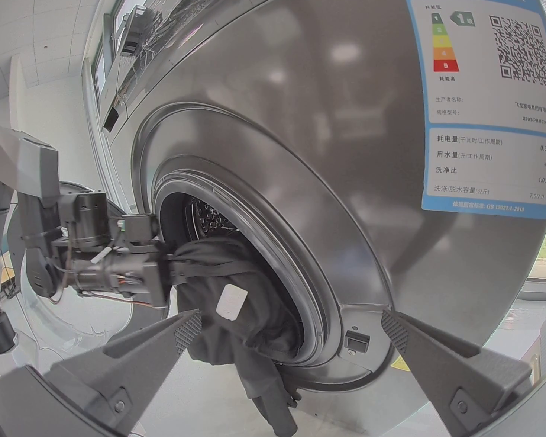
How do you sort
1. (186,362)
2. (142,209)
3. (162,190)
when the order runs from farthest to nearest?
(186,362)
(142,209)
(162,190)

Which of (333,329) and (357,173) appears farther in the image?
(333,329)

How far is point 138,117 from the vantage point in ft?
0.616

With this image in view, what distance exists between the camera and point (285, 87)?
86 millimetres

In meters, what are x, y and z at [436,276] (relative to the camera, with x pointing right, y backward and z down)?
(0.087, -0.081, 0.032)

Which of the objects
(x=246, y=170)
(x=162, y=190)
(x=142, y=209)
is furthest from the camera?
(x=142, y=209)

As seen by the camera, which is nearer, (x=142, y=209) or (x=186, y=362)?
(x=142, y=209)

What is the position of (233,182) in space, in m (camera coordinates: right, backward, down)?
(-0.031, -0.147, -0.028)

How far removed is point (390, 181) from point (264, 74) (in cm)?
8.5

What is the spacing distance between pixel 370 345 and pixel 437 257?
0.356 ft

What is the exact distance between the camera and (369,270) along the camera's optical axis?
0.351 ft

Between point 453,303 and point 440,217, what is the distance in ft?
0.190

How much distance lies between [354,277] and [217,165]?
0.130m

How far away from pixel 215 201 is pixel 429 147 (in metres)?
0.158

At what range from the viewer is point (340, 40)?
0.201ft

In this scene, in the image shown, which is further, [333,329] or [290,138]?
[333,329]

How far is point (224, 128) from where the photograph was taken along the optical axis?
12.4cm

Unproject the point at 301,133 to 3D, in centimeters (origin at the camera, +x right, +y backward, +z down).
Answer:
(1.4, -9.4, -4.4)

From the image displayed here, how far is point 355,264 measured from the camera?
112mm

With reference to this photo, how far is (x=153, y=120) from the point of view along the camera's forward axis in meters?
0.173

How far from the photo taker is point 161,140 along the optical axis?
0.184 meters

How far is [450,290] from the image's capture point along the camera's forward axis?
7.8 cm

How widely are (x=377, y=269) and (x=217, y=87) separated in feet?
0.500
